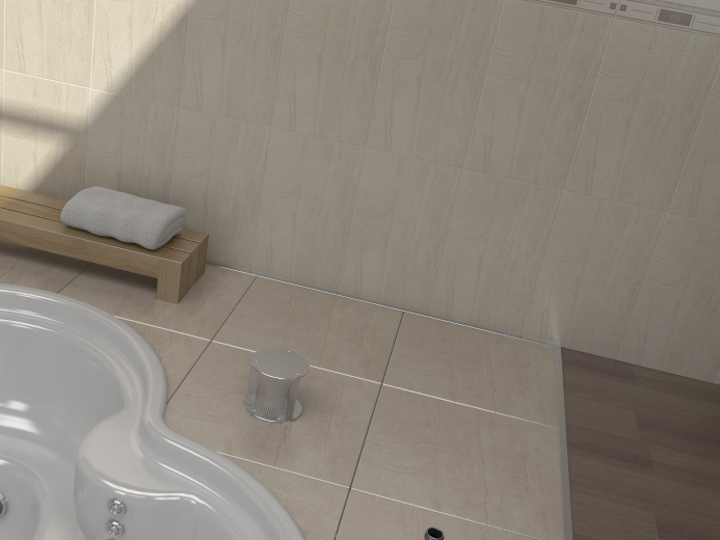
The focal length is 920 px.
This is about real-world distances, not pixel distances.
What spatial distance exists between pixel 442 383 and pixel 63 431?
1114 mm

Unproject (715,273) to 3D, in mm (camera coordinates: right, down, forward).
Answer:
(1052, 12, 2816)

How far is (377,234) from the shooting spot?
2944 millimetres

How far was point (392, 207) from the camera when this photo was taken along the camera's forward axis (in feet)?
9.53

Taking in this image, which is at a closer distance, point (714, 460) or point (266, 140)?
point (714, 460)

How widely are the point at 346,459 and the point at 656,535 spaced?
0.73 metres

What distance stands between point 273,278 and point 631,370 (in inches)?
46.1

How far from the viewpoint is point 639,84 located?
2.65m

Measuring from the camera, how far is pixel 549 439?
2.46 metres

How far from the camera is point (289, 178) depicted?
9.59 feet

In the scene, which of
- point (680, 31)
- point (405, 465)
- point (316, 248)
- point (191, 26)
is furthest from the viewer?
point (316, 248)

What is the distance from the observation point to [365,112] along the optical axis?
110 inches

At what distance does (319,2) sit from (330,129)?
374 millimetres

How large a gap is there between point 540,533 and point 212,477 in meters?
0.75

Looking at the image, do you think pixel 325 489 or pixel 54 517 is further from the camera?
pixel 54 517

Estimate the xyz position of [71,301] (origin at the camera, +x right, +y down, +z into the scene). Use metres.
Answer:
(-0.84, 0.09, 2.62)

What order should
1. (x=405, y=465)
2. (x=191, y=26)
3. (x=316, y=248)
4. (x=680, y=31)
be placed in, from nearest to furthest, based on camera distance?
(x=405, y=465)
(x=680, y=31)
(x=191, y=26)
(x=316, y=248)

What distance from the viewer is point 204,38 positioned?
2804mm

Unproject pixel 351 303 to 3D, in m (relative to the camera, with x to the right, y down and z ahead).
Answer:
(-0.03, 0.11, 2.99)

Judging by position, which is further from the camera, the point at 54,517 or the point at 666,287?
the point at 666,287

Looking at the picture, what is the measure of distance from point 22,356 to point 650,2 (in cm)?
202

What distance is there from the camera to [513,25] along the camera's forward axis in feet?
8.68

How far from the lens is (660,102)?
2.66 meters
